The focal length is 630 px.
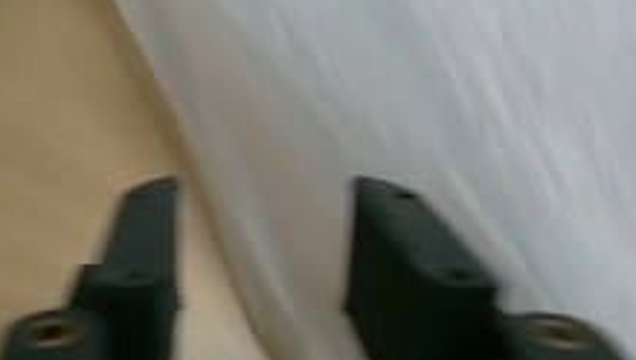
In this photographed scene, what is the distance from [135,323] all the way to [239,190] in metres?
0.09

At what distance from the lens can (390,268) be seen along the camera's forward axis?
84mm

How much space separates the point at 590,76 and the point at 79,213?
5.92 inches

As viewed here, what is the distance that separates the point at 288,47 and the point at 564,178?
82 mm

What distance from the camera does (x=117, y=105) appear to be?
0.17 m

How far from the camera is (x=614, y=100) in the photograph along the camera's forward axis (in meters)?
0.20

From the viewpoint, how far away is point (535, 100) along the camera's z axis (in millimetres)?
190

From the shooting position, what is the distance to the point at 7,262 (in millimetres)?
136

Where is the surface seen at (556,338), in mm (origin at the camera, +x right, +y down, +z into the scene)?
(26, 18, 74)

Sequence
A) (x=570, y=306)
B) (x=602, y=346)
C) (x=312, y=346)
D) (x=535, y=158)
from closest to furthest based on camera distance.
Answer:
(x=602, y=346)
(x=312, y=346)
(x=570, y=306)
(x=535, y=158)

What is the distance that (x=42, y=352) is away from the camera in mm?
60

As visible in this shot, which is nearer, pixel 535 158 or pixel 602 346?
pixel 602 346

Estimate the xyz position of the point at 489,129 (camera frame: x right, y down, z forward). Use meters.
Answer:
(0.045, -0.014, 0.182)

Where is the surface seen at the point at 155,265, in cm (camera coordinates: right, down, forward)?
(-2.0, 1.0, 7.5)

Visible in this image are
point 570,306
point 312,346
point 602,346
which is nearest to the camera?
point 602,346

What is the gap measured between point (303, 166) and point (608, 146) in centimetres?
8.3

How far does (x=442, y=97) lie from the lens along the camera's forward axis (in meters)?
0.19

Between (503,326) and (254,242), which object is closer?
(503,326)

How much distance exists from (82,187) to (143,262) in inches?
3.40

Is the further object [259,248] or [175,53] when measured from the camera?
[175,53]

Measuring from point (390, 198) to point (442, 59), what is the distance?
10.9 centimetres

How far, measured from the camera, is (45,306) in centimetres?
13.1

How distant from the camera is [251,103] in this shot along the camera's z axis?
0.568 feet
